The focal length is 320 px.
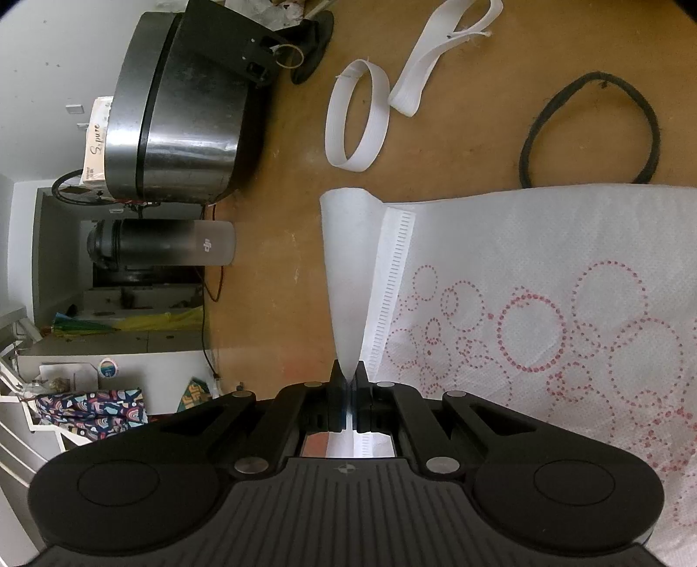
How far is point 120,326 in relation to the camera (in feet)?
6.684

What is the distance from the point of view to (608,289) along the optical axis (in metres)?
0.078

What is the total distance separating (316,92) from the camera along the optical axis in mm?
252

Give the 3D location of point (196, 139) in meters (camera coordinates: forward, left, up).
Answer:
(0.304, 0.164, 0.168)

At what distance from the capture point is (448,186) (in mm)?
140

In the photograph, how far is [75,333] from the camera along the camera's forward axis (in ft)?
5.465

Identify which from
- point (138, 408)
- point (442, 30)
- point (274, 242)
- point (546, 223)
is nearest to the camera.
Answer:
point (546, 223)

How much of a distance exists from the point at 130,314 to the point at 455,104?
12.808ft

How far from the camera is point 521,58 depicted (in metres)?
0.096

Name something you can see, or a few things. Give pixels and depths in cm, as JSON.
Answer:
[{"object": "wooden table", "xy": [270, 271], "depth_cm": 33.6}, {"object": "shopping bag", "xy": [545, 284], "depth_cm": 9.8}, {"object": "steel cooker", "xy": [183, 109], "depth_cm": 28.3}, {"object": "dark bottle", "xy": [174, 249], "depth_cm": 42.3}]

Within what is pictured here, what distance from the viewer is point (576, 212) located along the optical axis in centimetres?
8.7

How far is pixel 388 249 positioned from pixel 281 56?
21.7 centimetres

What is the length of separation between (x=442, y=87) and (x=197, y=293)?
419.8 cm

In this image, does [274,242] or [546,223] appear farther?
[274,242]

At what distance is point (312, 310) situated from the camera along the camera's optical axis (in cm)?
25.7

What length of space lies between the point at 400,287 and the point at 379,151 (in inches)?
3.30

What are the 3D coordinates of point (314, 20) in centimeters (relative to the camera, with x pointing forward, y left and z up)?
(24.6, 3.0, 27.8)
